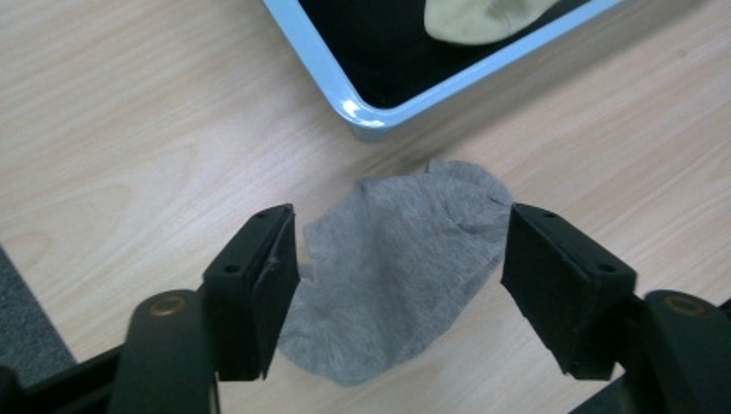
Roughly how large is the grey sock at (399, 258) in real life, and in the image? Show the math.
Actual size ≈ 15.6 cm
Opposite edges: (285, 355), (496, 177)
Size in the image = √((496 - 285)² + (355 - 177)²) = 276 px
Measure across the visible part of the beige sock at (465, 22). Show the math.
Actual size ≈ 5.9 cm
Opposite edges: (424, 22), (533, 22)
Size in the image = 533 - 424 = 109 px
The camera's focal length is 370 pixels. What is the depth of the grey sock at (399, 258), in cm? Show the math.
Distance from the camera = focal length · actual size / size in the image = 370 · 15.6 / 276 = 20.9 cm
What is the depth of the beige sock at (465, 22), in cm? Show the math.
Distance from the camera = focal length · actual size / size in the image = 370 · 5.9 / 109 = 20.0 cm
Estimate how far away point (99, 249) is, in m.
0.199
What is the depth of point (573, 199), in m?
0.229
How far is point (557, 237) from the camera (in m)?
0.080
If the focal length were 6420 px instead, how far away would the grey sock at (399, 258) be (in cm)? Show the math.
Distance from the camera = focal length · actual size / size in the image = 6420 · 15.6 / 276 = 362.9 cm
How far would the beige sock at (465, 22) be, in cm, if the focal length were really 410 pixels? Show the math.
Distance from the camera = focal length · actual size / size in the image = 410 · 5.9 / 109 = 22.2 cm
